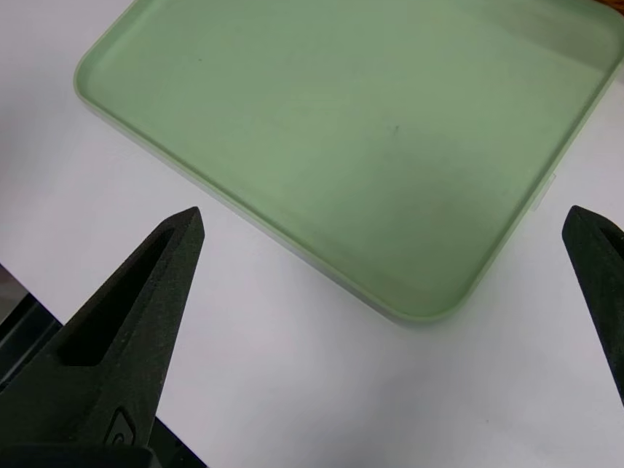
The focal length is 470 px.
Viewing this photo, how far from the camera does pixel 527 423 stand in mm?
261

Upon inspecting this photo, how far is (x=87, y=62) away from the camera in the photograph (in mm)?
429

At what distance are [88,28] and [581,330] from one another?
0.48 m

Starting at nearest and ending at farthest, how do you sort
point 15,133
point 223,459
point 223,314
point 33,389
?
1. point 33,389
2. point 223,459
3. point 223,314
4. point 15,133

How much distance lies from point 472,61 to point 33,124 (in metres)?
0.37

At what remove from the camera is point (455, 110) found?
1.107ft

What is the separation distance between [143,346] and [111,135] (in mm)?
363

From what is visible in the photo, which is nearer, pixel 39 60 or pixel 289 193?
pixel 289 193

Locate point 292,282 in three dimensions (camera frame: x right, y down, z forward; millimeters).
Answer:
(-13, 33, 323)

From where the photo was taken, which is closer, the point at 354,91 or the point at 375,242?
the point at 375,242

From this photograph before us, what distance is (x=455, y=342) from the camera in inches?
11.22

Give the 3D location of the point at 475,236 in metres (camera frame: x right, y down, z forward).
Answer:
(0.107, 0.001, 0.303)

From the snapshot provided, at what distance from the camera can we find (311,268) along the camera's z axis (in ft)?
1.06

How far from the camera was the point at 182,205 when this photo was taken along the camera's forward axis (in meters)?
0.36

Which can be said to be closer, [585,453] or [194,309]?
[585,453]

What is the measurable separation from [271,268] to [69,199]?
0.18m

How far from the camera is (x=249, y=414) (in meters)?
0.30

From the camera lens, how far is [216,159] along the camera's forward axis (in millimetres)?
370

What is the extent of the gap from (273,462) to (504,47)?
331mm

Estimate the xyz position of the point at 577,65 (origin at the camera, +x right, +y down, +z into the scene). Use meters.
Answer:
(0.190, -0.121, 0.328)

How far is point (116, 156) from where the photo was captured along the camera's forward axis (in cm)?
39.5

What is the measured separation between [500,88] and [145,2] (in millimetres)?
326

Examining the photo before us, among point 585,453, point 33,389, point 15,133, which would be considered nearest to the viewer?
point 33,389
